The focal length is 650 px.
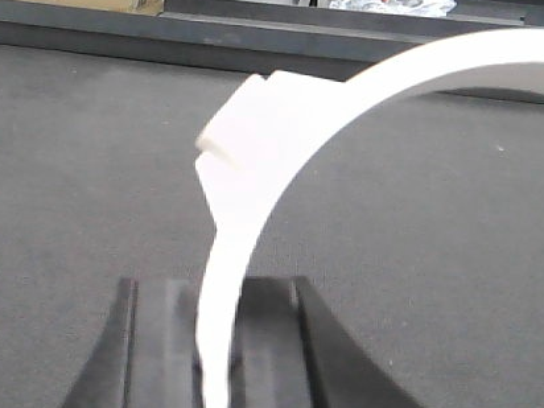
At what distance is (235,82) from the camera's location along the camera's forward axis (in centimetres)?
98.9

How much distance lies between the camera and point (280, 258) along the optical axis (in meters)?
0.632

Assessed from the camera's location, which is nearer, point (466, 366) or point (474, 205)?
point (466, 366)

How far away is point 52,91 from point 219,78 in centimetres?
25.5

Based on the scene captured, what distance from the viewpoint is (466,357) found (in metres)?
0.550

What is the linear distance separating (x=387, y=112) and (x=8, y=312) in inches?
23.54

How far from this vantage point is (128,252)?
24.12 inches

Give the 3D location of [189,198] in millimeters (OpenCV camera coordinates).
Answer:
(-88, -6, 701)

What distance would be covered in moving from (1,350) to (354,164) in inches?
18.02

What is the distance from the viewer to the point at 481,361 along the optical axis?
54.8 cm

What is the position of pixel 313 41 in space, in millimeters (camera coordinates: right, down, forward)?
(64, -247, 991)

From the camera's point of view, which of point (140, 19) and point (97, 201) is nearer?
point (97, 201)

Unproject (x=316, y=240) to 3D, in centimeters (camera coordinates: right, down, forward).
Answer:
(4.3, 3.6, 65.8)

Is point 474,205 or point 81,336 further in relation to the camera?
point 474,205

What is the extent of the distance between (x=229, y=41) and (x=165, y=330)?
948 millimetres

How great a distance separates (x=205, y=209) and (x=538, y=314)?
0.321m

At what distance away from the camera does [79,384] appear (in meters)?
0.090

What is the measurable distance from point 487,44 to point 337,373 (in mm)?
65

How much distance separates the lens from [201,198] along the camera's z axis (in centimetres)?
70.2

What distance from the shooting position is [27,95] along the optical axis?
0.885 metres

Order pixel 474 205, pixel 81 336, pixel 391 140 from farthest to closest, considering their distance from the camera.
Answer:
pixel 391 140 → pixel 474 205 → pixel 81 336

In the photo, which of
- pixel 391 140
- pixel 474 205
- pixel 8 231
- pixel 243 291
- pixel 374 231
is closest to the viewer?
pixel 243 291

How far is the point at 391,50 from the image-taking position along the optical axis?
0.986 meters
